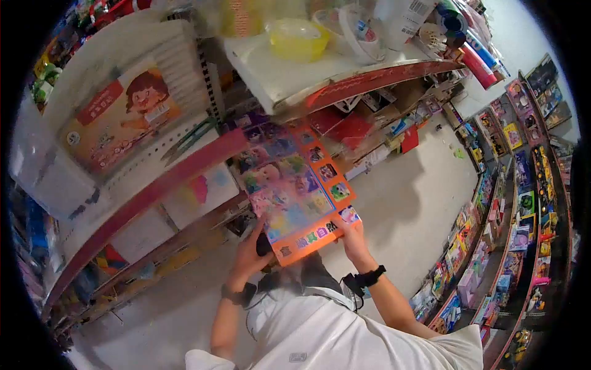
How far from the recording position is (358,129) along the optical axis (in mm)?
618

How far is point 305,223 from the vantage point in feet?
1.511

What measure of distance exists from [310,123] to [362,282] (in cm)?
46.8

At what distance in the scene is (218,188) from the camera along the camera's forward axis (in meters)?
0.475

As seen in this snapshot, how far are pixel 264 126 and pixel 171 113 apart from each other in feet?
1.135

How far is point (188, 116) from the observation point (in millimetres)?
240

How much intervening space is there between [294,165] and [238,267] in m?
0.298

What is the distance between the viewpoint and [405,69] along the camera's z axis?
20.8 cm

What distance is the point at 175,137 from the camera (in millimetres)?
242

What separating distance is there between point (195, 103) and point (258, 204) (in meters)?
0.296

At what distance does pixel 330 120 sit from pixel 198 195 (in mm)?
471

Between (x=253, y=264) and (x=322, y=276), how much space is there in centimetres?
58.0

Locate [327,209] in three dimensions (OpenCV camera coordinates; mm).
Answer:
(75, 59, 475)

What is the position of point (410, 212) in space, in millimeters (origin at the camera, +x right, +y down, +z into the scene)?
(1189, 285, 1738)

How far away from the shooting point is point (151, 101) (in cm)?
17.4

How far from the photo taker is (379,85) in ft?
0.640

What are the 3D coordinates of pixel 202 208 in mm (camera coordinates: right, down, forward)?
(-262, 62, 470)

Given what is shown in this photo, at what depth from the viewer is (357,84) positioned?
18.1 centimetres
